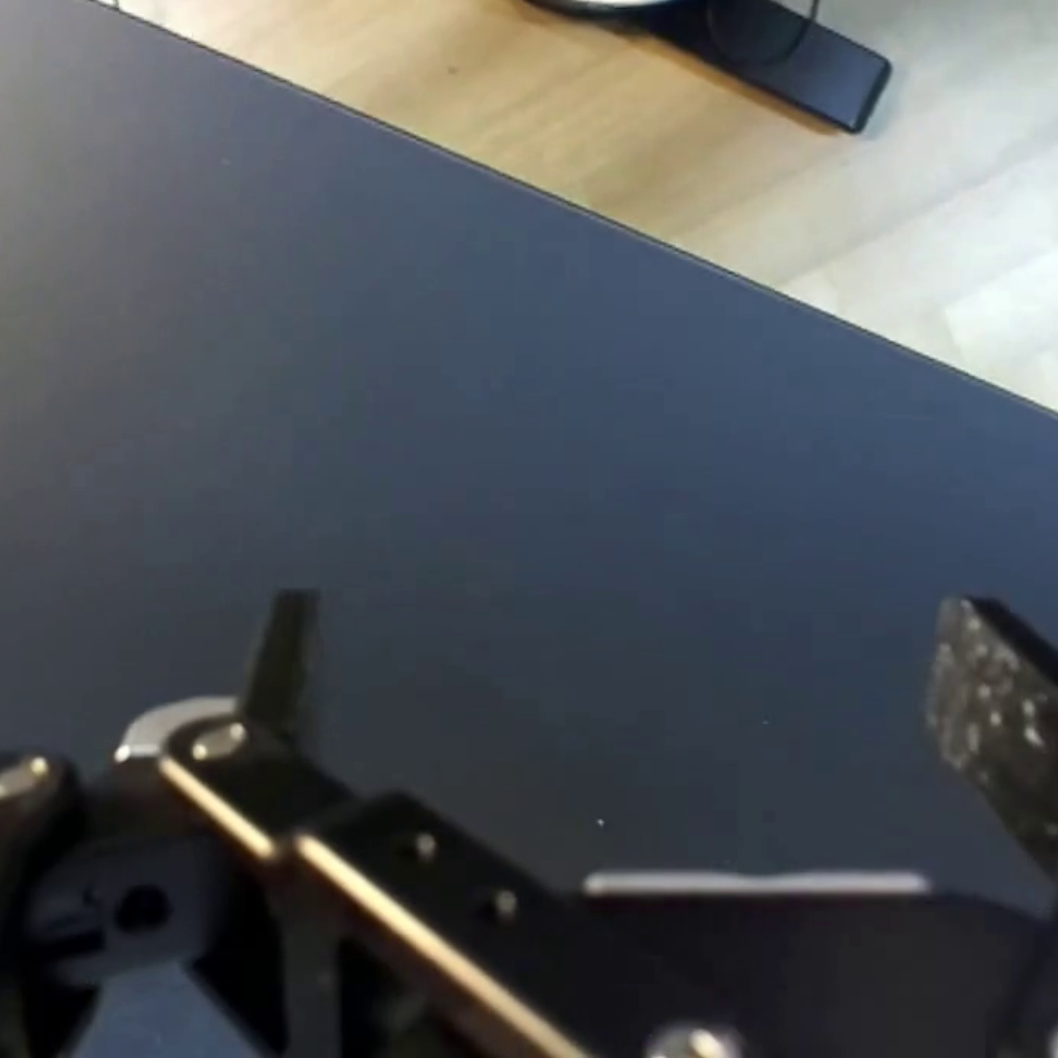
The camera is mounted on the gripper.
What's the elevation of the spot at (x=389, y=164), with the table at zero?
0.0 in
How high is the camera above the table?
15.8 in
